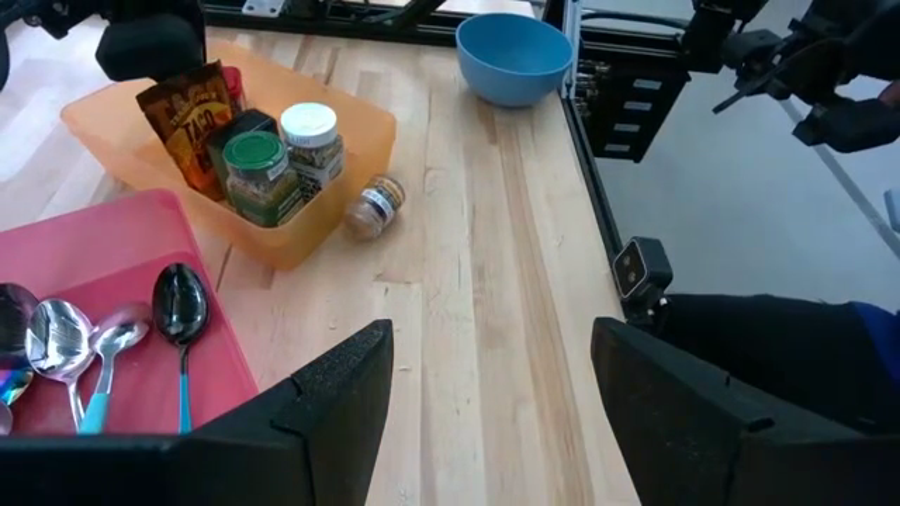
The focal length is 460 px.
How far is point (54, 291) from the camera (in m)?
0.369
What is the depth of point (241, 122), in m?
0.395
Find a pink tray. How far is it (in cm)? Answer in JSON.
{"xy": [86, 257], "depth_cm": 36.7}
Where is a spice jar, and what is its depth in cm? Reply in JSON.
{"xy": [370, 215], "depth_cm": 42.0}
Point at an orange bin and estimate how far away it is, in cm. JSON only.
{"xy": [104, 118], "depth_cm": 44.5}
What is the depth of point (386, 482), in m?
0.315
